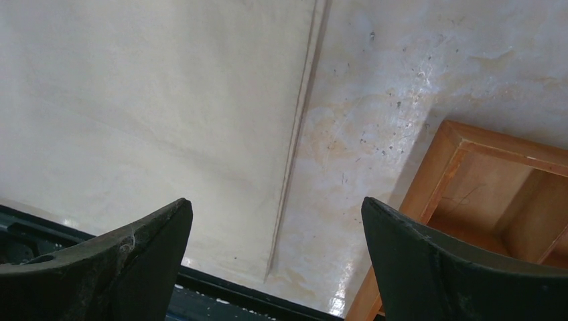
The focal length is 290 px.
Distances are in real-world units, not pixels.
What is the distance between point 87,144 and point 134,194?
73 millimetres

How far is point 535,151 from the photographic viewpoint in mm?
194

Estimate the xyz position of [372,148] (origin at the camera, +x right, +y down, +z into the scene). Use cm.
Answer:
(7.6, -1.2, 24.9)

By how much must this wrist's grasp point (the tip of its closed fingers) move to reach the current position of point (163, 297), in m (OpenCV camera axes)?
(-0.043, 0.033, -0.036)

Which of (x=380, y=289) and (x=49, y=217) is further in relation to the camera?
(x=49, y=217)

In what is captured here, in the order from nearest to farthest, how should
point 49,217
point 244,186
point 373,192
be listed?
point 373,192
point 244,186
point 49,217

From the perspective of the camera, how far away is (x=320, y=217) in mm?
290

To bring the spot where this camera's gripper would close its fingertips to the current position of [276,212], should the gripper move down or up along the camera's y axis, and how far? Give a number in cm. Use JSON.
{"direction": "down", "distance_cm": 3.1}

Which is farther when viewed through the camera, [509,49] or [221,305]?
[221,305]

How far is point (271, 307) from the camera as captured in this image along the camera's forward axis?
1.202ft

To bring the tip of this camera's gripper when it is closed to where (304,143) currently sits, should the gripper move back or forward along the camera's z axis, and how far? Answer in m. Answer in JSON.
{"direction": "forward", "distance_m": 0.112}

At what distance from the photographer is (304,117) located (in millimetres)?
250

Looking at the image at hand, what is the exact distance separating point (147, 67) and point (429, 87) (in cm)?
24.0

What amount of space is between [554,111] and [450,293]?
216 millimetres

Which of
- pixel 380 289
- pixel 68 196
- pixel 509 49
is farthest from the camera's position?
pixel 68 196

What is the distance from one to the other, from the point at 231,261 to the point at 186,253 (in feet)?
0.19

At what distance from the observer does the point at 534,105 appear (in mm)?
208

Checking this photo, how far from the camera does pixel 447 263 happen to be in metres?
0.07

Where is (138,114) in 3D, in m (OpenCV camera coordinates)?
(-0.144, -0.048, 0.283)

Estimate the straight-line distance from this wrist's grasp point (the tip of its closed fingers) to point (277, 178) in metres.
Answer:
0.13

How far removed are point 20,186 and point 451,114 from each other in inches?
19.58

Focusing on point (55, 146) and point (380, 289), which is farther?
point (55, 146)

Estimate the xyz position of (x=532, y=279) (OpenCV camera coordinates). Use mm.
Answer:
(42, 20, 49)

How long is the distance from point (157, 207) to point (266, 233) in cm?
12.9

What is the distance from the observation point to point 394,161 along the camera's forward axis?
0.25 metres

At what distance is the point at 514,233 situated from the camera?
0.24 metres

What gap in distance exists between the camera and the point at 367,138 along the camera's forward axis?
0.25 m
